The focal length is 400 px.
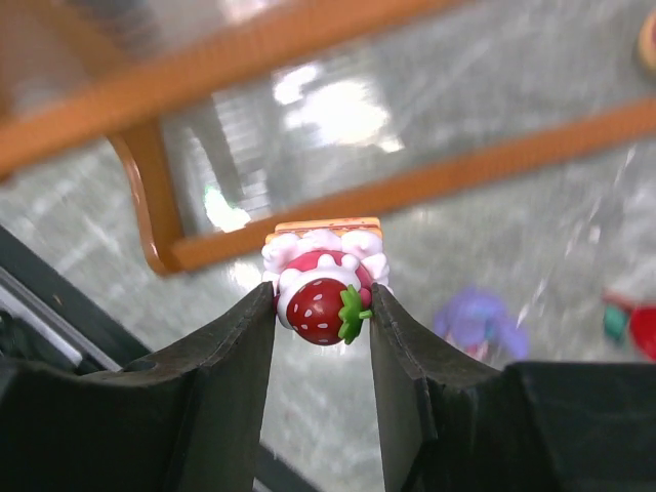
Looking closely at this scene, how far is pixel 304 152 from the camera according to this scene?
30.9cm

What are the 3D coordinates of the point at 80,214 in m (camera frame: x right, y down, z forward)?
(-0.223, -0.025, 0.348)

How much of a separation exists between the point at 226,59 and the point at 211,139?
18.5 centimetres

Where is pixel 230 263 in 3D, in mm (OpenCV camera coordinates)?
(-83, 16, 316)

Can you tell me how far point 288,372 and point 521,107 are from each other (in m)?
0.254

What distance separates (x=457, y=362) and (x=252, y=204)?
0.260 metres

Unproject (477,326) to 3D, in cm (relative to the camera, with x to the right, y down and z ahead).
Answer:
(7.8, 4.6, 22.2)

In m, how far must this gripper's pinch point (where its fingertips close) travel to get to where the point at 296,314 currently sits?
0.027

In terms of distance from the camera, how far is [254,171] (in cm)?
31.6

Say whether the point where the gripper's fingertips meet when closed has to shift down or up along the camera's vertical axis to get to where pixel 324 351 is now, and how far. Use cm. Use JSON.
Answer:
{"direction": "down", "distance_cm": 6.0}

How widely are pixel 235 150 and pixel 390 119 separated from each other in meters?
0.124

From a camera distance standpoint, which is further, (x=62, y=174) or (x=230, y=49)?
(x=62, y=174)

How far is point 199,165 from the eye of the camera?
326 mm

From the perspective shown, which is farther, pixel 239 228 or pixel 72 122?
pixel 239 228

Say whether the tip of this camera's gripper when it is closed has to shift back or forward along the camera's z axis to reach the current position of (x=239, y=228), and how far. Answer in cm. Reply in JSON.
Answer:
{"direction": "forward", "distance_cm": 13.9}

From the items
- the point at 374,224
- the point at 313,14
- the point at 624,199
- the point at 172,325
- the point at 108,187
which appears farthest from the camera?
the point at 108,187

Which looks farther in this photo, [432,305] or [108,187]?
[108,187]

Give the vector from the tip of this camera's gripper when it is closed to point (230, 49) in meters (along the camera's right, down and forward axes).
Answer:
(-0.034, -0.091, 0.001)

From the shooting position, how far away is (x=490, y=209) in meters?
0.279

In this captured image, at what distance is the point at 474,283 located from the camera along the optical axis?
0.912ft

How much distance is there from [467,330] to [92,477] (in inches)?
8.30

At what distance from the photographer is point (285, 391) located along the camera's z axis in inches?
11.82

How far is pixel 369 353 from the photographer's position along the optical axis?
29.0cm

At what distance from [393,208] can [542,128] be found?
117 millimetres

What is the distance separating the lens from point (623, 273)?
26.0cm

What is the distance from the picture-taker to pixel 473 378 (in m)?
0.067

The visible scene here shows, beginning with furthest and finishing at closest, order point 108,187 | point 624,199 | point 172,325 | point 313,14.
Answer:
point 108,187 > point 172,325 > point 624,199 > point 313,14
